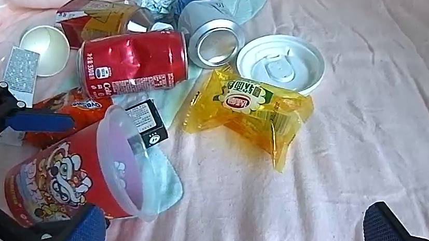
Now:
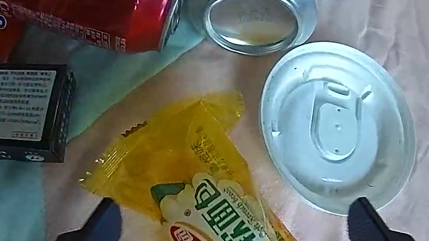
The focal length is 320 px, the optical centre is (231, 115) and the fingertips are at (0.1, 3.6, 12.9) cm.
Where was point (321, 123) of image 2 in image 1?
[272, 71]
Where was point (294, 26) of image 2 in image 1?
[236, 39]
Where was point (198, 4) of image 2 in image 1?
[192, 52]
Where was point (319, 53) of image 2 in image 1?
[255, 46]
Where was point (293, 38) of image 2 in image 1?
[238, 45]
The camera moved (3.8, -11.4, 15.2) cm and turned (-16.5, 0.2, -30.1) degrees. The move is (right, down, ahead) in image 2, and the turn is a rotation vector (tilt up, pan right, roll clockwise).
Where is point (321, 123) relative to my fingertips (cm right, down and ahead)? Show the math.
Same point in image 1: (272, 71)
Lens distortion: small
Corrected for the turn = (272, 71) rotated by (16.5, -0.2, 30.1) degrees = (317, 4)
Shift in y = 4 - 123 = -119 px
Pixels from centre = 4 - 115 = -111 px
Depth = (focal length × move down - pixels from centre × move ahead) / shift = (320 × (-11.4) - (-111) × 15.2) / (-119) = (-3648 - (-1687.2)) / (-119) = -1960.8 / (-119) = 16.5 cm
Right of the camera ≈ 4.8 cm
Down from the camera ≈ 0.4 cm
Offset = (right, down, depth) - fingertips = (4.8, 0.4, 16.5) - (0.1, 3.6, 12.9) = (4.7, -3.2, 3.6) cm
Between the fingers? no
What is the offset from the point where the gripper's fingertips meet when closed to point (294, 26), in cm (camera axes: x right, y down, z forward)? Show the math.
Same point in image 1: (236, 39)
Lens distortion: small
Corrected for the turn = (236, 39) rotated by (16.5, -0.2, 30.1) degrees = (303, -49)
Shift in y = -49 - 26 = -75 px
Pixels from centre = -49 - 115 = -164 px
Depth = (focal length × move down - pixels from centre × move ahead) / shift = (320 × (-11.4) - (-164) × 15.2) / (-75) = (-3648 - (-2492.8)) / (-75) = -1155.2 / (-75) = 15.4 cm
Right of the camera ≈ 3.2 cm
Down from the camera ≈ -4.5 cm
Offset = (right, down, depth) - fingertips = (3.2, -4.5, 15.4) - (0.1, 3.6, 12.9) = (3.1, -8.1, 2.5) cm
Between the fingers? no
